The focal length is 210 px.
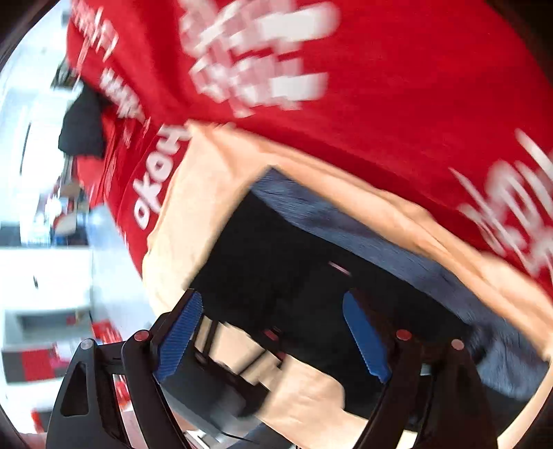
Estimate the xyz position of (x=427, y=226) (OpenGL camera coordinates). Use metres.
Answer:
(0.188, 0.010, -0.206)

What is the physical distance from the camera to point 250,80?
0.171 metres

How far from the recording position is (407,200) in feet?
0.697

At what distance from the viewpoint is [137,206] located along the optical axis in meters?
0.536

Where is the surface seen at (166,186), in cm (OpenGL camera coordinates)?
(-24.5, 11.5, -45.1)

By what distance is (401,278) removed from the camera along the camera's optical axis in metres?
0.214

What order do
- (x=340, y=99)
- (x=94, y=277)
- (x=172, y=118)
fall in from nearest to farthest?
(x=340, y=99)
(x=172, y=118)
(x=94, y=277)

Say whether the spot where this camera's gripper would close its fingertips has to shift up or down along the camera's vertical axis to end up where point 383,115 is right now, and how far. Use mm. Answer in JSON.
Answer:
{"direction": "up", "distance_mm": 131}

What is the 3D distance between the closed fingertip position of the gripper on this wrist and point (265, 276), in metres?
0.139

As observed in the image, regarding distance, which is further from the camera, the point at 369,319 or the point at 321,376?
the point at 321,376

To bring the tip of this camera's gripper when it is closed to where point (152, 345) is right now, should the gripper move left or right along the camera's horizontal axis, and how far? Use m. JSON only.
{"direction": "left", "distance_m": 0.048}

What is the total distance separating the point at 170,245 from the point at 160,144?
0.290m

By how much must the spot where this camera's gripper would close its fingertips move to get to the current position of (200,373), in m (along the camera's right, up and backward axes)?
(-0.069, -0.098, -0.038)

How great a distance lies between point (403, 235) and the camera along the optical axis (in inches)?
8.72

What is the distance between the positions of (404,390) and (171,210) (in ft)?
1.479

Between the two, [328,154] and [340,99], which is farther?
[328,154]

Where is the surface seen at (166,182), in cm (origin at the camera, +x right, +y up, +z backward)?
(-24.7, 12.4, -45.3)

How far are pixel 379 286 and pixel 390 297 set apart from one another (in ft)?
0.066

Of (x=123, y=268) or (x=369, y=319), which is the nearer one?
(x=369, y=319)

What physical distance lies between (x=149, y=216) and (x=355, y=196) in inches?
19.16

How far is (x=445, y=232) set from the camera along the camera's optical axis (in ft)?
0.622

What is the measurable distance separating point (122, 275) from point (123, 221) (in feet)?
6.435

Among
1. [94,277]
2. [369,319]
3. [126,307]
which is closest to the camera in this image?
[369,319]

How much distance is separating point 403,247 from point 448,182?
106 millimetres

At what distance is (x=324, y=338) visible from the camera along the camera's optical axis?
0.240 metres

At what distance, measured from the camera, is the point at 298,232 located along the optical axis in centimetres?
26.1

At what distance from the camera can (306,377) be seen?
0.262 metres
